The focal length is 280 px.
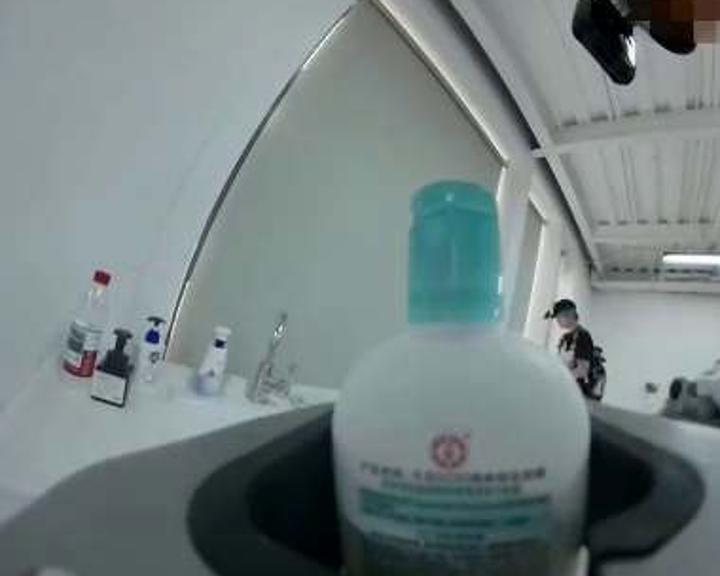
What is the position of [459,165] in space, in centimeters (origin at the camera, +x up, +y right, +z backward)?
(76.2, 58.8, -159.0)

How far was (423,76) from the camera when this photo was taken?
1330 millimetres

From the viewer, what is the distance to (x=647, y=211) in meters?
1.98

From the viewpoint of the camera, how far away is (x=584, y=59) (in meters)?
1.06

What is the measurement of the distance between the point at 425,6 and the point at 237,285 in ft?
5.25

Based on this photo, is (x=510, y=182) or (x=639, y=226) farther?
(x=639, y=226)

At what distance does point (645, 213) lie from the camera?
79.73 inches

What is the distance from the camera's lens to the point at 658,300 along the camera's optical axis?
2645 millimetres

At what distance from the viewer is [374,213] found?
1.26m

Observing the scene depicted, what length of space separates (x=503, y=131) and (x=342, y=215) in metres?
1.36

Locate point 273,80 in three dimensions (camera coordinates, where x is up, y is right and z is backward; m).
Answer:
(0.635, -0.306, -0.792)

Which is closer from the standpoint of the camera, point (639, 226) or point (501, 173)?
point (501, 173)

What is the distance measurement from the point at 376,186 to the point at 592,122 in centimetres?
180.9

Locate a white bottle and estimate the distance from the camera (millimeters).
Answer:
(459,470), 63 millimeters

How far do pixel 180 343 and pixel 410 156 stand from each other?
125.3 centimetres

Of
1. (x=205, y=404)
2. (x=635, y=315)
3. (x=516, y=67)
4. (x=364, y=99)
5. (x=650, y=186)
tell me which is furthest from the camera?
(x=635, y=315)

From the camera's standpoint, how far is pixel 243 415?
0.69 meters

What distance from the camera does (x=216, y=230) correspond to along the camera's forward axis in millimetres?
916
